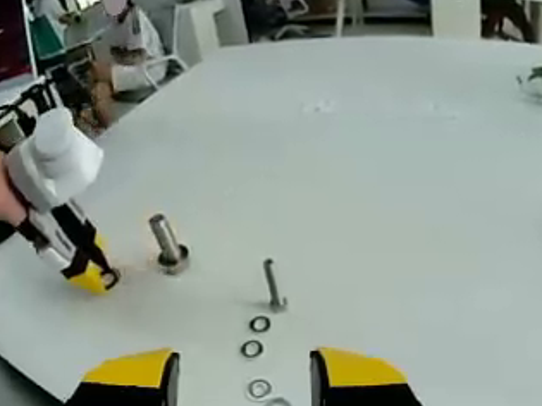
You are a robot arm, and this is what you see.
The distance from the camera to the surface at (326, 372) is 9.5 cm.
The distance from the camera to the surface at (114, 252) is 42.9 cm.
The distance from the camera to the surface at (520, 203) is 37.2 cm.
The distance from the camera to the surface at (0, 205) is 25.7 cm.
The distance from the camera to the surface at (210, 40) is 352.4 cm.
